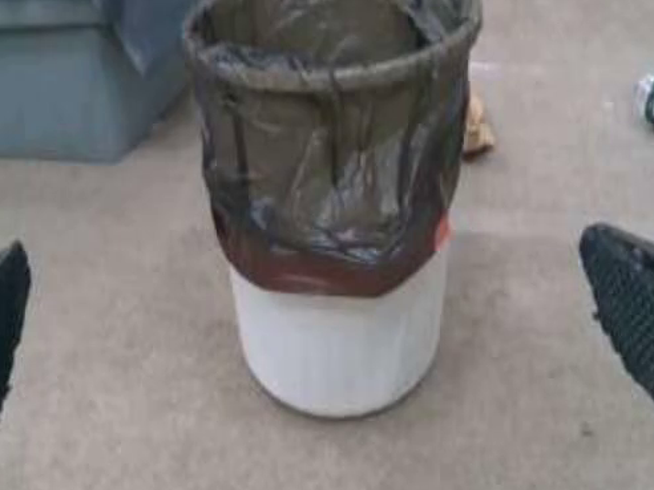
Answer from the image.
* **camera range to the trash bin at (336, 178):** 477 millimeters
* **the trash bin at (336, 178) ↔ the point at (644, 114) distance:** 646 millimeters
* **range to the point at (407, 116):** 472 millimeters
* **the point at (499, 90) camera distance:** 1055 millimeters
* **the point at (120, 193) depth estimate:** 875 millimeters
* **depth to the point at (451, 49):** 472 millimeters
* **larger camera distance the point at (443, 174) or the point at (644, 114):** the point at (644, 114)
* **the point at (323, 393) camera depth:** 555 millimeters
